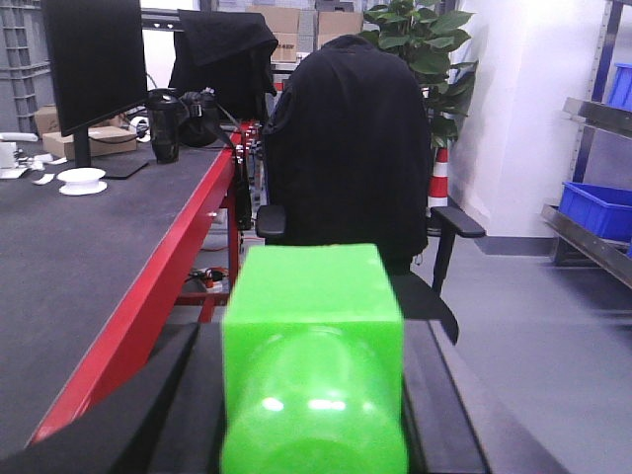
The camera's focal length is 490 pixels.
**Question:** distance camera the point at (387, 345)
Use meters.
**Answer:** 0.08 metres

**Question:** Please report how much more distance separates the camera from the monitor at pixel (93, 68) than from the bright green block at pixel (315, 384). Use meters.
**Answer:** 1.25 metres

**Question:** Do you think the point at (84, 176) or the point at (401, 154) is closer to the camera?
**Answer:** the point at (84, 176)

